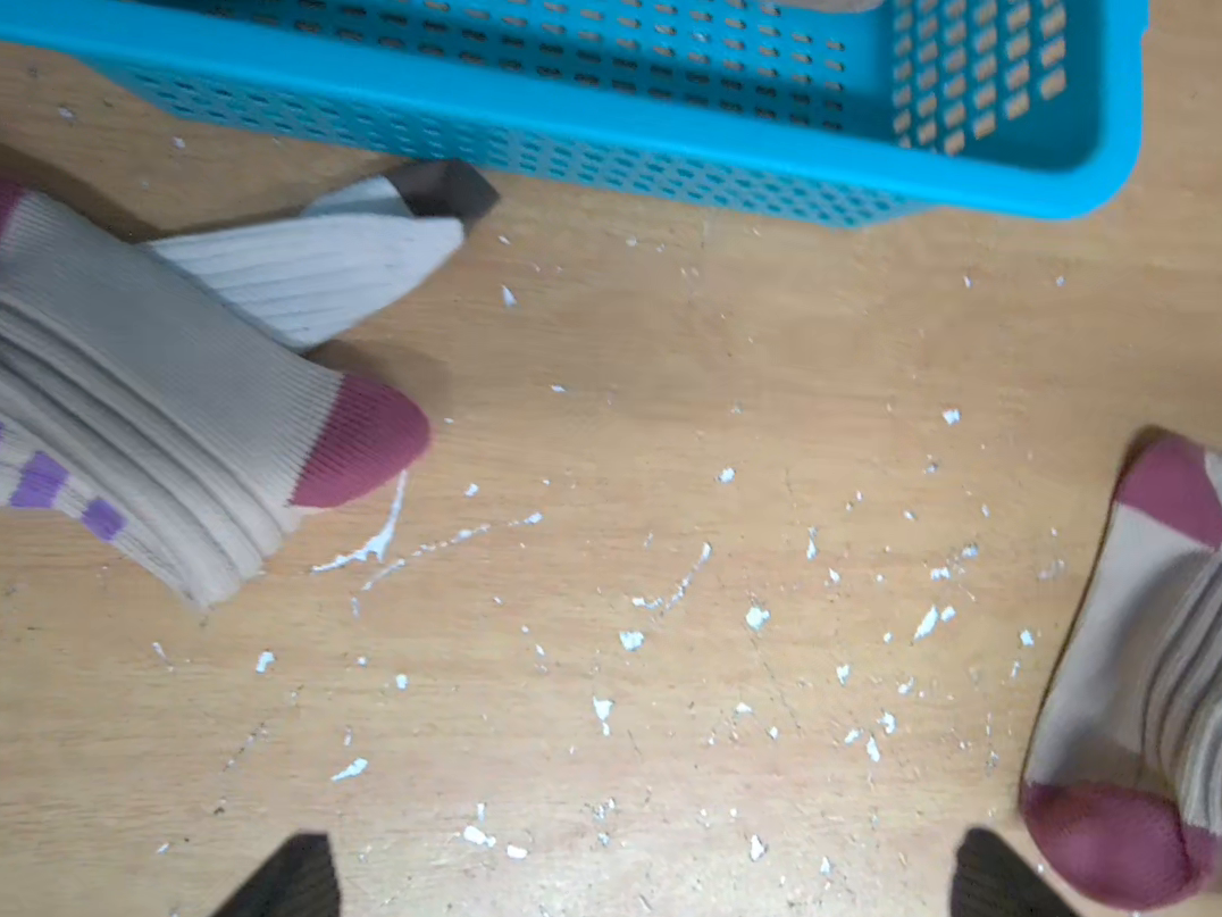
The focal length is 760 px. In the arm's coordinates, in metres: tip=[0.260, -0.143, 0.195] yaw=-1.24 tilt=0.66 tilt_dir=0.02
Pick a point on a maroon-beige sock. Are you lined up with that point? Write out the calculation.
Maroon-beige sock: pixel (34, 373)
Where the gripper would land if it went straight down: (495, 660)
Error right in the picture: about -0.137 m
Error up in the picture: about 0.084 m
Picture right, in the arm's axes = (cos(yaw), sin(yaw)) = (cos(-1.24), sin(-1.24)) = (0.325, -0.946)
Picture up, in the arm's axes = (-sin(yaw), cos(yaw)) = (0.946, 0.325)
Move = error right * picture right + error up * picture up = -0.137 * (0.325, -0.946) + 0.084 * (0.946, 0.325) = (0.035, 0.157) m
Target = tip + move = (0.260, -0.143) + (0.035, 0.157) = (0.295, 0.014) m
Distance to move = sqrt(0.035^2 + 0.157^2) = 0.161 m
Lined up (within 0.02 m)? 0.161 >= 0.02, so no
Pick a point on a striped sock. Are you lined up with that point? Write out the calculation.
Striped sock: pixel (352, 259)
Where the gripper would land if it went straight down: (495, 660)
Error right in the picture: about -0.054 m
Error up in the picture: about 0.132 m
Picture right, in the arm's axes = (cos(yaw), sin(yaw)) = (cos(-1.24), sin(-1.24)) = (0.325, -0.946)
Picture up, in the arm's axes = (-sin(yaw), cos(yaw)) = (0.946, 0.325)
Move = error right * picture right + error up * picture up = -0.054 * (0.325, -0.946) + 0.132 * (0.946, 0.325) = (0.107, 0.094) m
Target = tip + move = (0.260, -0.143) + (0.107, 0.094) = (0.367, -0.049) m
Distance to move = sqrt(0.107^2 + 0.094^2) = 0.142 m
Lined up (within 0.02 m)? 0.142 >= 0.02, so no
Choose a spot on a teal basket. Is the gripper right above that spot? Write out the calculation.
Teal basket: pixel (753, 140)
Where the gripper would land if it went straight down: (495, 660)
Error right in the picture: about 0.058 m
Error up in the picture: about 0.140 m
Picture right, in the arm's axes = (cos(yaw), sin(yaw)) = (cos(-1.24), sin(-1.24)) = (0.325, -0.946)
Picture up, in the arm's axes = (-sin(yaw), cos(yaw)) = (0.946, 0.325)
Move = error right * picture right + error up * picture up = 0.058 * (0.325, -0.946) + 0.140 * (0.946, 0.325) = (0.151, -0.009) m
Target = tip + move = (0.260, -0.143) + (0.151, -0.009) = (0.411, -0.152) m
Distance to move = sqrt(0.151^2 + (-0.009)^2) = 0.151 m
Lined up (within 0.02 m)? 0.151 >= 0.02, so no
